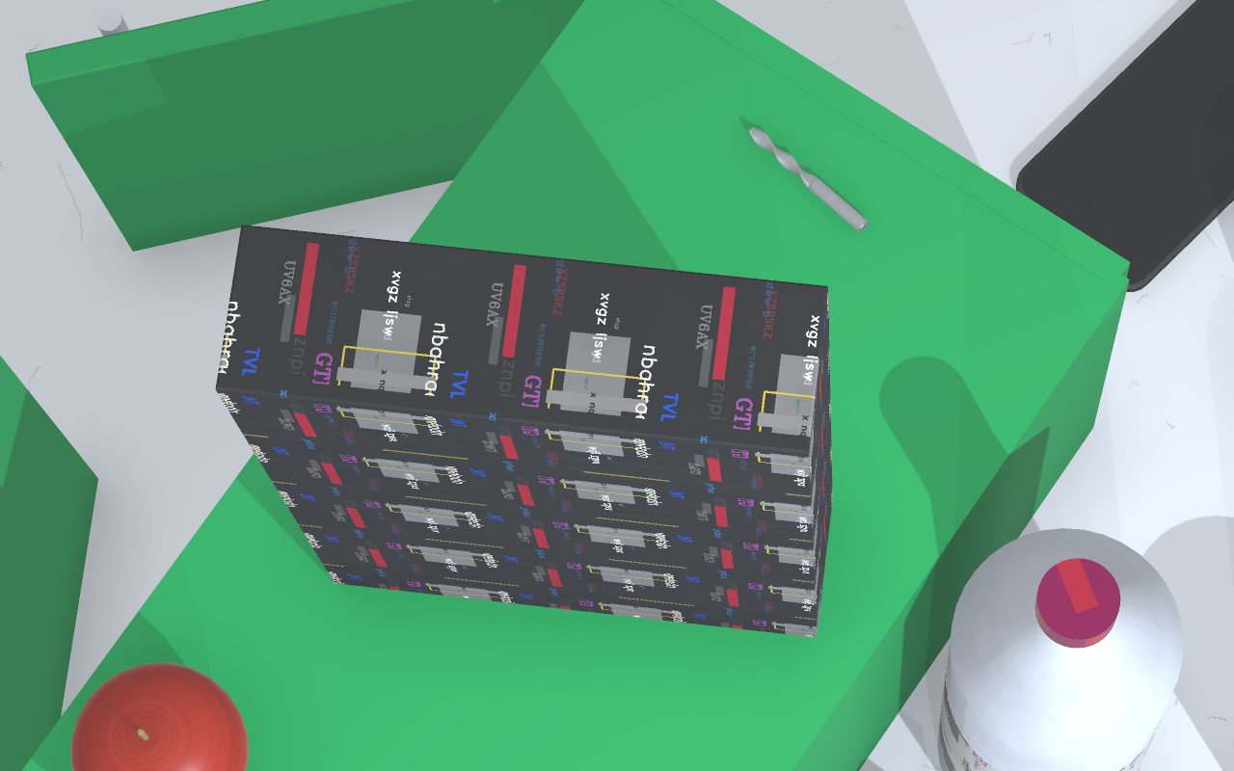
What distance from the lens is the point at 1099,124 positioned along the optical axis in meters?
1.761

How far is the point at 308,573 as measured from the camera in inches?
58.98

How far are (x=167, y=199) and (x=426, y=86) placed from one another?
143mm

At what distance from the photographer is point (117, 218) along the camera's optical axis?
1730 millimetres

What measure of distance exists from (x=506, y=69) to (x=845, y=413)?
0.251 m

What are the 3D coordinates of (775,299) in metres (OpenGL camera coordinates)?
(0.049, 0.027, -1.212)

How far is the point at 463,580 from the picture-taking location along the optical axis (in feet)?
4.787

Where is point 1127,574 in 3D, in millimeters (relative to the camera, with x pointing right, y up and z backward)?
(191, -71, -1451)

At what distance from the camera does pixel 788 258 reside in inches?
59.83

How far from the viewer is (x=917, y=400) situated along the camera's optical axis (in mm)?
1502

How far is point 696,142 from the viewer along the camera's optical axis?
1534 millimetres

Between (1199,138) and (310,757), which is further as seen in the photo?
(1199,138)

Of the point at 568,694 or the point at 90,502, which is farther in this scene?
the point at 90,502

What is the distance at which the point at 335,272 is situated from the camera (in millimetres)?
1223

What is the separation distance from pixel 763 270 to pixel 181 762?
0.300 m

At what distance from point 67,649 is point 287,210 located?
0.732 feet

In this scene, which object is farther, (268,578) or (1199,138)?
(1199,138)
